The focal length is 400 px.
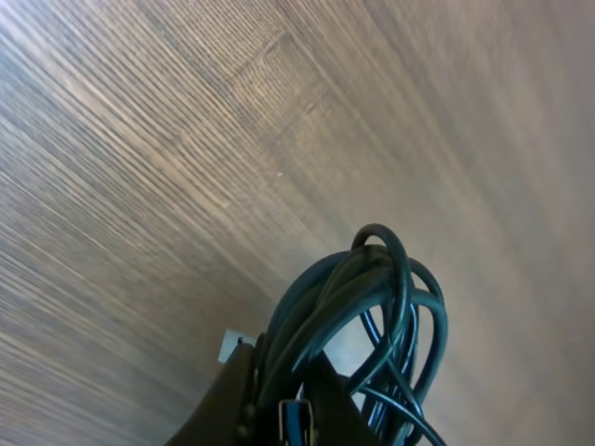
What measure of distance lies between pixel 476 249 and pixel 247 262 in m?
0.184

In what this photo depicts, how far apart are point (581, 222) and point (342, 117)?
0.942 feet

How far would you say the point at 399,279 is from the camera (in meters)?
0.101

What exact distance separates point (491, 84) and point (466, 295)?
5.95 inches

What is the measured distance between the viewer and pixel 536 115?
316 millimetres

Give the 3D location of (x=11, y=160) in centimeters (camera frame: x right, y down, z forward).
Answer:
(-10.8, -2.4, 14.6)

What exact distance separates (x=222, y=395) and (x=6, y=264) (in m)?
0.131

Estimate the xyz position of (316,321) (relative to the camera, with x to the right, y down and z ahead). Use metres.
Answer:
(0.004, 0.021, 0.088)

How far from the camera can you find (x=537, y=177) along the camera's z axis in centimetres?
32.9

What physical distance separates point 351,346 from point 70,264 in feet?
0.542

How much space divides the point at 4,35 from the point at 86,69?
1.10 inches

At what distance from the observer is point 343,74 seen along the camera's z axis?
219mm

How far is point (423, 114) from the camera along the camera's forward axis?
0.254 metres

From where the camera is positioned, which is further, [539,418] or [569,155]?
[539,418]

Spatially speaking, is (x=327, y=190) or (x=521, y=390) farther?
(x=521, y=390)

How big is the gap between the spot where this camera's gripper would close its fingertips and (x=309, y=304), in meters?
0.017

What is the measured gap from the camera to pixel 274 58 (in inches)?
7.75

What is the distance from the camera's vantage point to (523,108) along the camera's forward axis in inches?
12.07

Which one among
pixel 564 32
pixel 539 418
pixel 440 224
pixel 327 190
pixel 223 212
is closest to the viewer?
pixel 223 212

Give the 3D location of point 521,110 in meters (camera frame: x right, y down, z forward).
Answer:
(0.167, -0.084, 0.305)

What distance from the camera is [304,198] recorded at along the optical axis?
0.217 meters

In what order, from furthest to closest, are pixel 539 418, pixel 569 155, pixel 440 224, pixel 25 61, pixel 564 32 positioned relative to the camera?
pixel 539 418
pixel 569 155
pixel 564 32
pixel 440 224
pixel 25 61

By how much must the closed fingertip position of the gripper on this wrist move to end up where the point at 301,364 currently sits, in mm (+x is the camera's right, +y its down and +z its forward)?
(6, -5, -12)

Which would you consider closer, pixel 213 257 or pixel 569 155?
pixel 213 257

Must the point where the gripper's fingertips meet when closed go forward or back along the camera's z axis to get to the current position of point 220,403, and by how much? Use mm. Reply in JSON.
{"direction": "back", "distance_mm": 30}

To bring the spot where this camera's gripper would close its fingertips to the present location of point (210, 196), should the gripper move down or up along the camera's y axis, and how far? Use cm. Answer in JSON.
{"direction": "up", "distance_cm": 4.7}

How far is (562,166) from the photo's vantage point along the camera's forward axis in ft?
1.131
